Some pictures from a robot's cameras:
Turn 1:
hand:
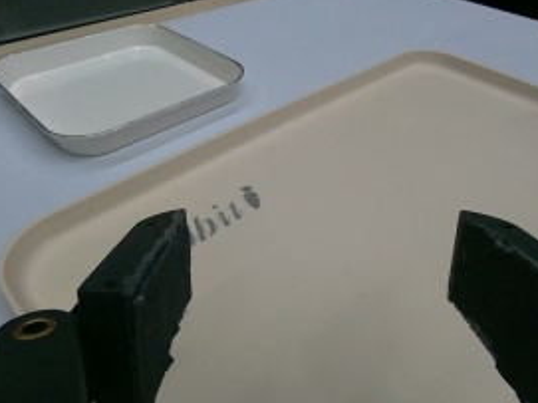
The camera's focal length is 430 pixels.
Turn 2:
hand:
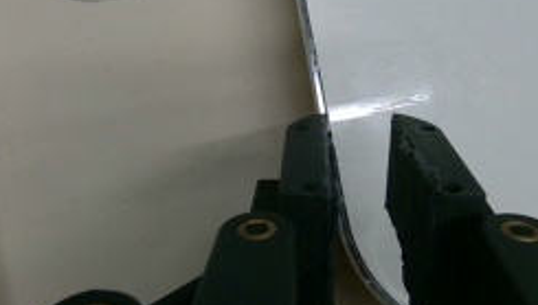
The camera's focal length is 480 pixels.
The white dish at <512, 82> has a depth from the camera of 6.5in.
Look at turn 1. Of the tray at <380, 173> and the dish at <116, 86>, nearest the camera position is the tray.
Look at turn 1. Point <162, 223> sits 3.7in from the camera.
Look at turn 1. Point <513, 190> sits 10.3in from the camera.
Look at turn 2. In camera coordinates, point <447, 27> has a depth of 6.6in.
